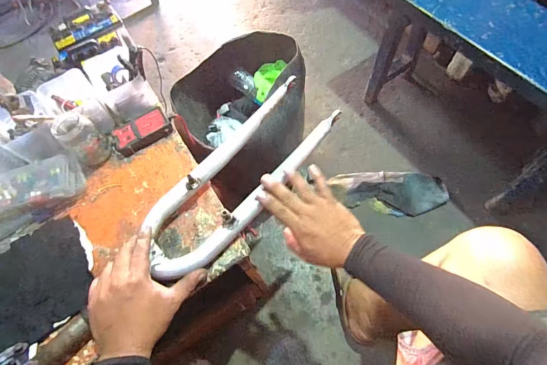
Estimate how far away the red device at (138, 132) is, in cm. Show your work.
Edge pixels: (114, 147), (169, 119)
Physical size ≈ 12.1 cm
Size in the image = √((169 − 114)² + (147 − 119)²) = 62 px
Focal length ≈ 330 px
Distance = focal length × physical size / size in the image = 330 × 12.1 / 62 = 64.4 cm
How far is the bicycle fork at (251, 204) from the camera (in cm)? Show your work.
Edge pixels: (163, 282), (336, 110)
Physical size ≈ 41.7 cm
Size in the image = √((336 − 163)² + (282 − 110)²) = 244 px
Distance = focal length × physical size / size in the image = 330 × 41.7 / 244 = 56.4 cm
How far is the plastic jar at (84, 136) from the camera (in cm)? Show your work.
Edge pixels: (56, 116), (103, 163)
Physical size ≈ 12.2 cm
Size in the image = √((103 − 56)² + (163 − 116)²) = 66 px
Distance = focal length × physical size / size in the image = 330 × 12.2 / 66 = 61.0 cm
